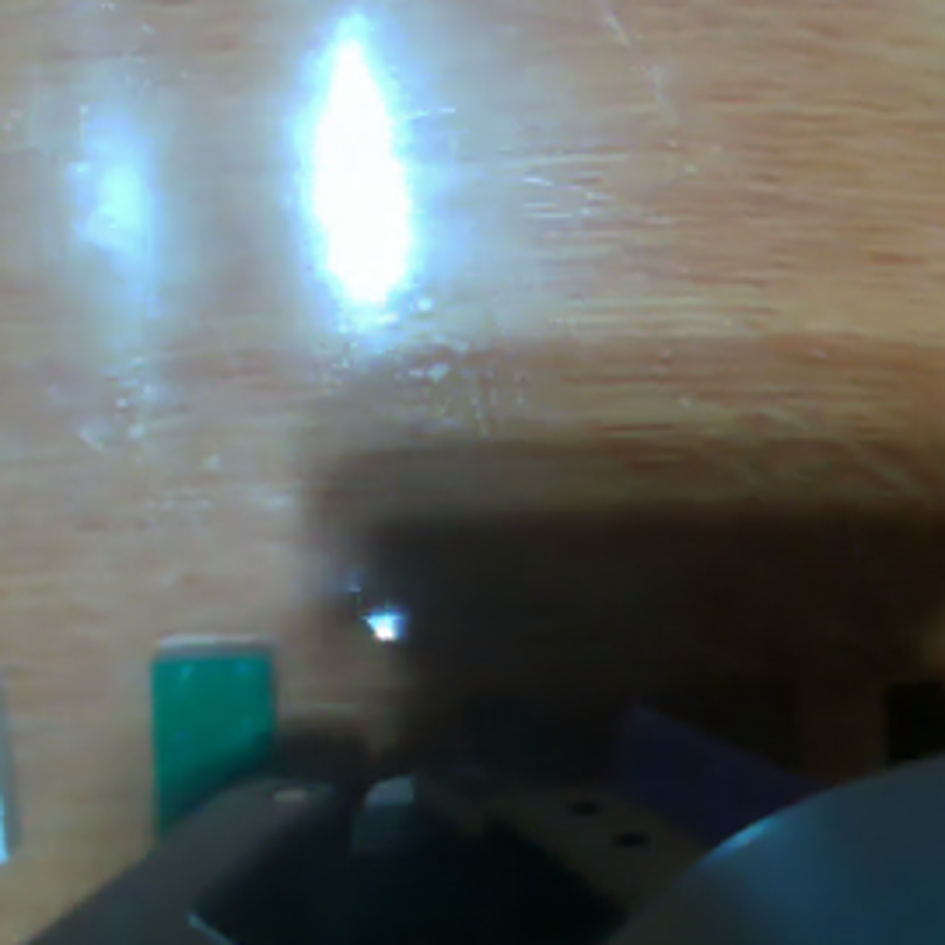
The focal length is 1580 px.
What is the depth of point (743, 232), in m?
0.225
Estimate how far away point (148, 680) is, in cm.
22.2
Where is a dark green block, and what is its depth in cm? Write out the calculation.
Pixel: (208, 680)
Opposite edges: (152, 735), (274, 735)
Span in the image = 274 - 152 = 122 px
Real span ≈ 1.7 cm
Distance = focal length × real span / span in the image = 1580 × 1.7 / 122 = 22.0 cm
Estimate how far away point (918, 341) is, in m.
0.226
